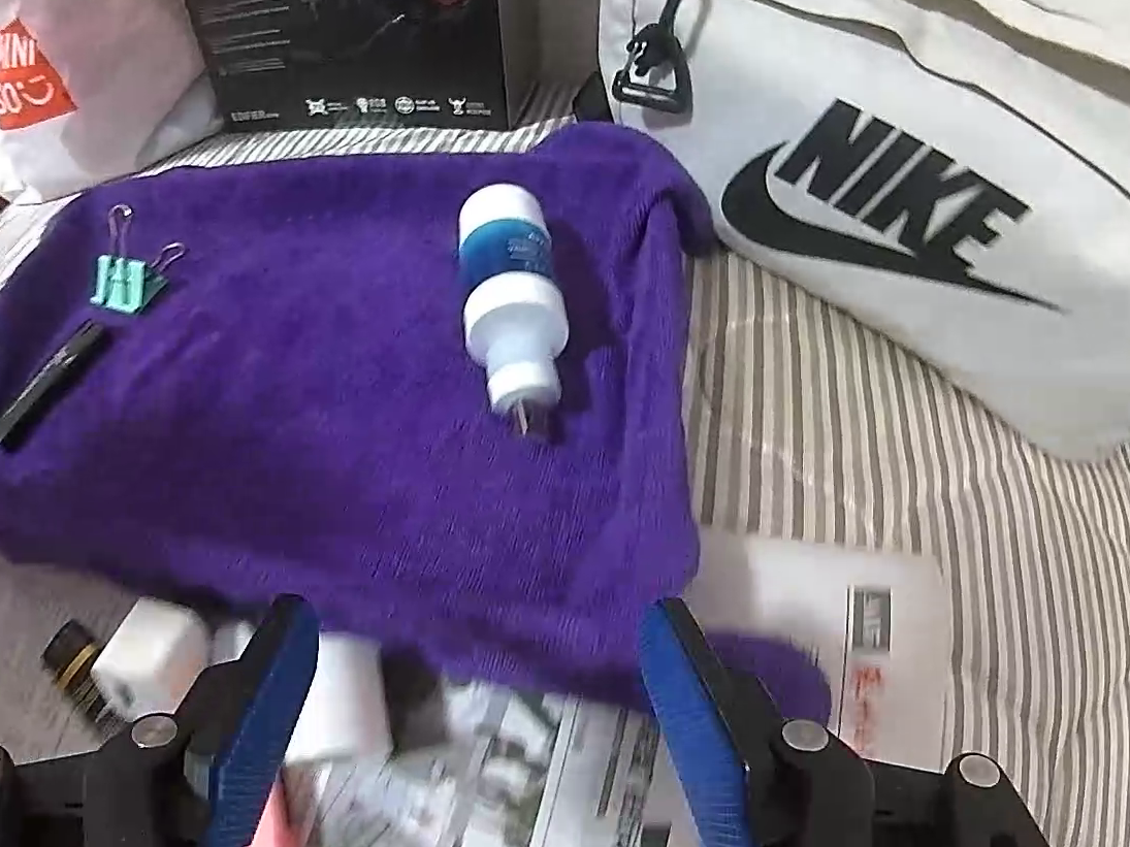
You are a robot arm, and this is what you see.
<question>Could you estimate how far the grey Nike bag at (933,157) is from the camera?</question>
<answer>162 millimetres</answer>
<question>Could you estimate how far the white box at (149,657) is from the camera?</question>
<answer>154 millimetres</answer>
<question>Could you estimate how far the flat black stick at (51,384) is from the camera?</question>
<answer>248 millimetres</answer>
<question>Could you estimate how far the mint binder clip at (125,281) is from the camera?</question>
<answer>278 millimetres</answer>
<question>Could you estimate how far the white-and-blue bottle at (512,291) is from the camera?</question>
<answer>207 millimetres</answer>
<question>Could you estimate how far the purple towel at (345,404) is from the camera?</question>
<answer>231 millimetres</answer>
